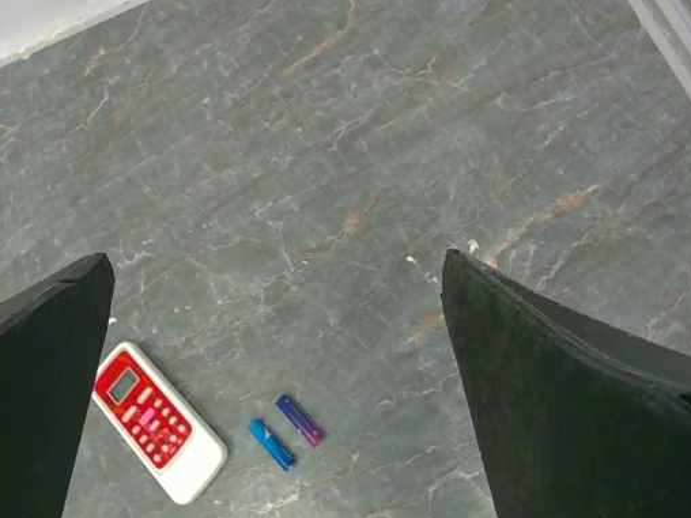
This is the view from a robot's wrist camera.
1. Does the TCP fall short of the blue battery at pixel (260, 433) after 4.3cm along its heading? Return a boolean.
True
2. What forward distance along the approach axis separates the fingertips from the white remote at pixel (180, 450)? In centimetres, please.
5.2
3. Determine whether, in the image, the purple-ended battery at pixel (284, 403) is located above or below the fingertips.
Below
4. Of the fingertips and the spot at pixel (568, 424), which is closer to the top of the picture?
The fingertips
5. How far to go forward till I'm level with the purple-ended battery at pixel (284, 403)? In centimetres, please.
7.9
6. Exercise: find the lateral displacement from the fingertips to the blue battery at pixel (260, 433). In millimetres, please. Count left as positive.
+13
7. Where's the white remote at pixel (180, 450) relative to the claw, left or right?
left
